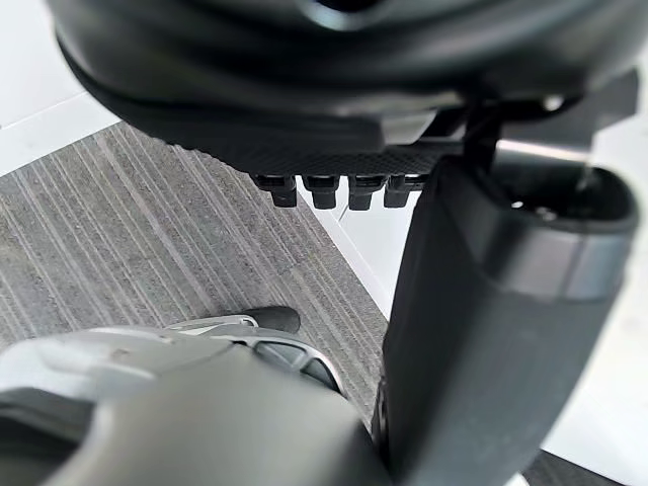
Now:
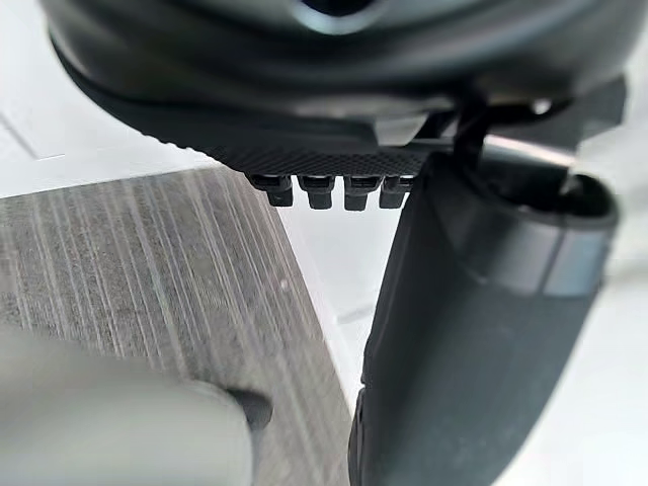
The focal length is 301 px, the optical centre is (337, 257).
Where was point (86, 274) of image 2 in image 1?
[89, 233]
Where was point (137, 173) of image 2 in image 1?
[103, 124]
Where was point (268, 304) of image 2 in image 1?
[270, 224]
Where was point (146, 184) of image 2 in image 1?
[116, 132]
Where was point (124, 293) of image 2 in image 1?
[128, 242]
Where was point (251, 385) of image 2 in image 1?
[273, 299]
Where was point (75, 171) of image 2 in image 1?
[44, 136]
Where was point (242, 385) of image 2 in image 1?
[265, 301]
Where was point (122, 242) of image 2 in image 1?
[111, 196]
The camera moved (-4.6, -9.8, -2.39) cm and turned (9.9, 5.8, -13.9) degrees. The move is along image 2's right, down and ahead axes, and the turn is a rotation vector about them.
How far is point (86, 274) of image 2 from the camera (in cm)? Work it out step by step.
Match in image 1: (89, 233)
Lens distortion: small
With the camera's turn undone = (89, 233) rotated by (-9.9, -5.8, 13.9) degrees = (46, 217)
Shift in y = 217 - 274 = -57 px
Pixels from centre = 217 - 257 = -40 px
Depth = (focal length * move down - pixels from centre * move ahead) / shift = (301 * (-9.8) - (-40) * (-2.39)) / (-57) = (-2949.8 - 95.6) / (-57) = -3045.4 / (-57) = 53.4 cm
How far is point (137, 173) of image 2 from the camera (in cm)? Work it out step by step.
Match in image 1: (103, 124)
Lens distortion: small
With the camera's turn undone = (103, 124) rotated by (-9.9, -5.8, 13.9) degrees = (105, 119)
Shift in y = 119 - 173 = -54 px
Pixels from centre = 119 - 257 = -138 px
Depth = (focal length * move down - pixels from centre * move ahead) / shift = (301 * (-9.8) - (-138) * (-2.39)) / (-54) = (-2949.8 - 329.82) / (-54) = -3279.62 / (-54) = 60.7 cm
